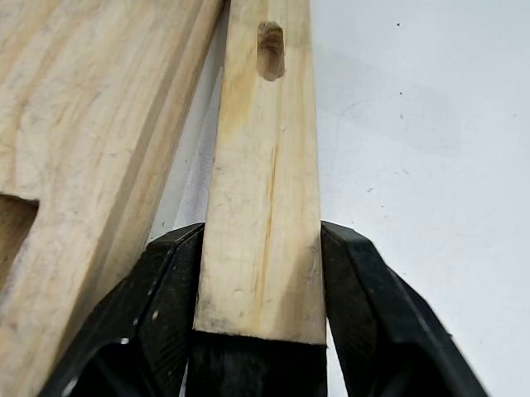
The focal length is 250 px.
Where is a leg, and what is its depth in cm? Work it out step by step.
Pixel: (265, 181)
Edges: (213, 172), (318, 172)
Size in the image = 318 - 213 = 105 px
Real size ~ 3.9 cm
Distance from the camera = focal length * real size / size in the image = 250 * 3.9 / 105 = 9.3 cm
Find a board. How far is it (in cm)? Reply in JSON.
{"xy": [92, 124], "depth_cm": 8.3}
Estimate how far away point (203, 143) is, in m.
0.12
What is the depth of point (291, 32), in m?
0.11
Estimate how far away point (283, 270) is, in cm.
8.2
